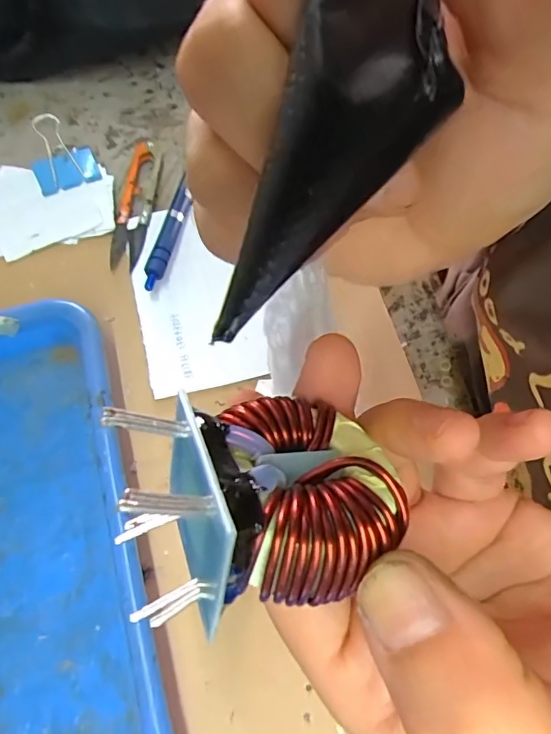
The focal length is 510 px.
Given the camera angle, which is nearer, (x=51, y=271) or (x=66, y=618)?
(x=66, y=618)

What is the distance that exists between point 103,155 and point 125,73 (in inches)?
2.91

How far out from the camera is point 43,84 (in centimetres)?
37.9

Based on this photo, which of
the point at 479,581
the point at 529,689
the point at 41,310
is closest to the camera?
the point at 529,689

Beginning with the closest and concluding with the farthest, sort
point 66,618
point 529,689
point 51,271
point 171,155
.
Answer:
point 529,689 → point 66,618 → point 51,271 → point 171,155

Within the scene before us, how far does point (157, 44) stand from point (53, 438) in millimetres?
296

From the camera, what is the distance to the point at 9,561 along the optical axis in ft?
0.882

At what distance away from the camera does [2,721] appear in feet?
0.807

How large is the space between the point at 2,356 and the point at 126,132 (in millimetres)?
189

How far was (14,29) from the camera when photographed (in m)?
0.364

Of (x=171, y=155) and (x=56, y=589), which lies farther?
(x=171, y=155)

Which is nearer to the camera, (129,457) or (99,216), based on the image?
(129,457)

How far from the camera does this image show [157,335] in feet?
1.019

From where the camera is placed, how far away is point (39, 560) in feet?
0.879

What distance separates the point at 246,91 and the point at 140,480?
240 millimetres

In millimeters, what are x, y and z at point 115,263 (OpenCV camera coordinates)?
(-102, -66, 323)

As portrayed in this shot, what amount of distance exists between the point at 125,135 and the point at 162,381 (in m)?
0.196

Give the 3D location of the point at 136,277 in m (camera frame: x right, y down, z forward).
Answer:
(-0.088, -0.057, 0.322)

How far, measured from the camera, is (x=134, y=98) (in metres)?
0.382

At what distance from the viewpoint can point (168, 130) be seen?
14.64 inches

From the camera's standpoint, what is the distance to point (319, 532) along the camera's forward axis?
0.281 feet

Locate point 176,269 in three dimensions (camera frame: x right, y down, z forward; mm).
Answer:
(-64, -63, 327)

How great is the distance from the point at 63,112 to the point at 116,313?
0.175 meters
